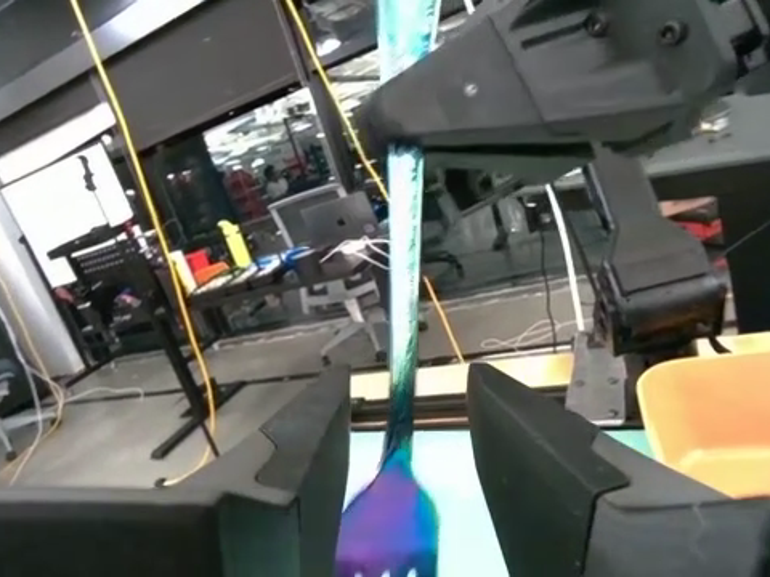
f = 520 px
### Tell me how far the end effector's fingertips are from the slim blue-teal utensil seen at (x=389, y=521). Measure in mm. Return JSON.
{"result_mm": 34}

